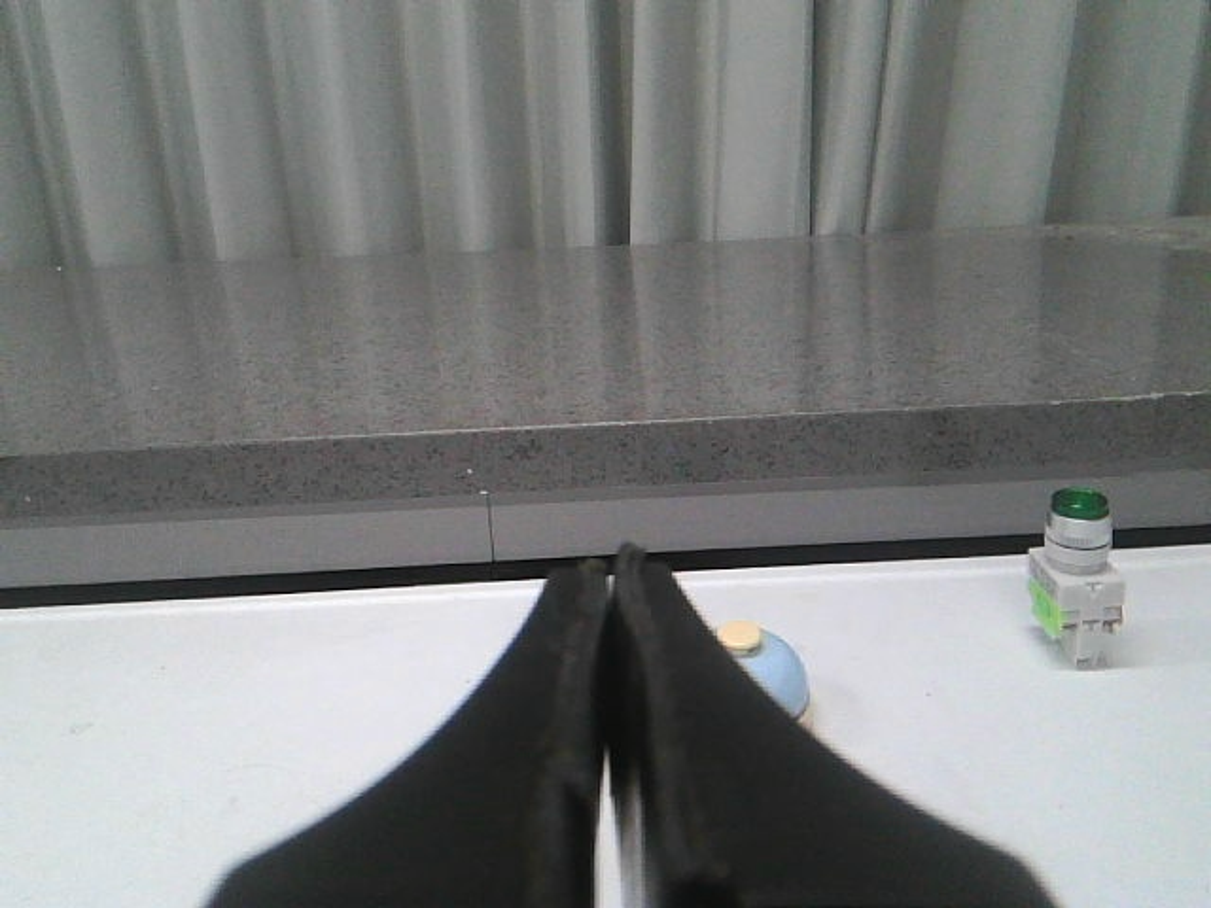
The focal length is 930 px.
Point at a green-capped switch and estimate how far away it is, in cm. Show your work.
Pixel: (1077, 602)
Edges: (1076, 488), (1076, 664)
Size in the image = 664 - 488 = 176 px
Actual size: about 8.4 cm
Distance from the camera = focal length * actual size / size in the image = 930 * 8.4 / 176 = 44.4 cm
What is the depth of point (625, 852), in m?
0.093
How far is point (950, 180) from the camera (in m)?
1.178
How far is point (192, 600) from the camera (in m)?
0.542
